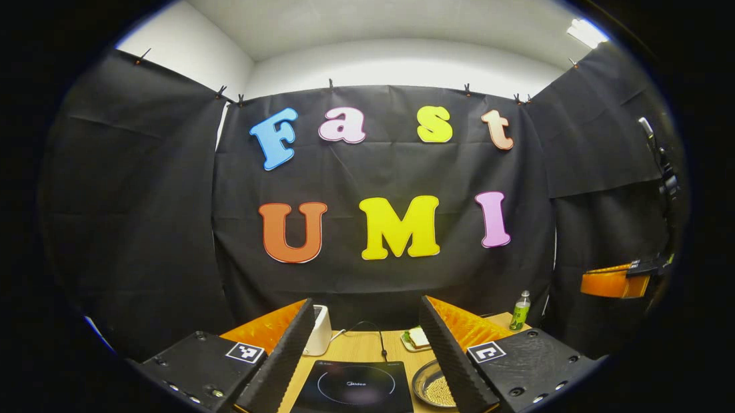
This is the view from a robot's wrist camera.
Say which is nearer to the lens: the surface at (x=189, y=224) or the surface at (x=257, y=331). the surface at (x=257, y=331)
How far is the surface at (x=291, y=260) located from the desk at (x=361, y=347)? In meters, please. 0.480 meters
Could you check which is nearer to the camera, the surface at (x=338, y=215) or the desk at (x=361, y=347)? the desk at (x=361, y=347)
What's the z-distance of the toaster at (x=319, y=331) from the camera? In meters, please. 0.537 meters
Which is at less depth: the surface at (x=473, y=335) or the plate at (x=411, y=347)? the surface at (x=473, y=335)
Which is closest to the camera between the green bottle at (x=518, y=310) and the surface at (x=227, y=202)? the green bottle at (x=518, y=310)
